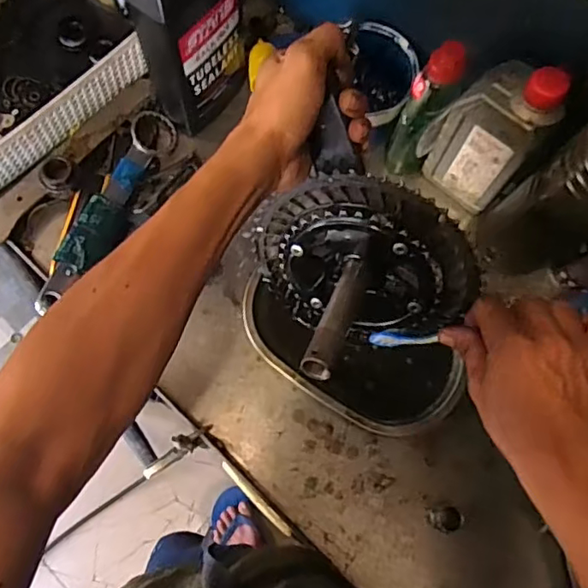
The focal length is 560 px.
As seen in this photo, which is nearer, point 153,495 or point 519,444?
point 519,444

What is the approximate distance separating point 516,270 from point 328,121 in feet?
1.005

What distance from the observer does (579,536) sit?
380 millimetres

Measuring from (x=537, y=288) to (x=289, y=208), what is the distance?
0.298 metres

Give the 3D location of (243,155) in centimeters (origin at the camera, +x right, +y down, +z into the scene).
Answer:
(-3.5, -9.3, 37.4)

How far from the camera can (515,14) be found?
508 mm

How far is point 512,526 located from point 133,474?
1014 mm

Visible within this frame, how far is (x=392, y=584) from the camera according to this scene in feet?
1.700

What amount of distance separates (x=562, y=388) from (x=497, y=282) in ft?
0.750

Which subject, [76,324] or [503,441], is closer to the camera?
[76,324]

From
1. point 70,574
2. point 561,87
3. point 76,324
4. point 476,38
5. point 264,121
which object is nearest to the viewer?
point 76,324

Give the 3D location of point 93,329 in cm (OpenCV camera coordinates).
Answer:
(-11.5, 2.1, 31.2)

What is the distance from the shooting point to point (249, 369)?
0.561 metres

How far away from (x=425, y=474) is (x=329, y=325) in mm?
201

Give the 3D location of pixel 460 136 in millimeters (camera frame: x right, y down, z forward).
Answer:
(155, -149, 546)

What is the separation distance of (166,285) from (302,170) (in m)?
0.146

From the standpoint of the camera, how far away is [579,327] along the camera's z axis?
424 millimetres

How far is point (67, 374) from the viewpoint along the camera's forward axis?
0.983ft

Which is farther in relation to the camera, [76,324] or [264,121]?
[264,121]

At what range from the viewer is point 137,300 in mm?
328

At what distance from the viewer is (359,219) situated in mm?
452

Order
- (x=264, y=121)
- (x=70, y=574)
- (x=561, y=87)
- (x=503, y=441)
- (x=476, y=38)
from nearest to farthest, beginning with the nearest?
(x=264, y=121)
(x=503, y=441)
(x=561, y=87)
(x=476, y=38)
(x=70, y=574)

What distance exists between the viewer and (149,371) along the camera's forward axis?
339mm
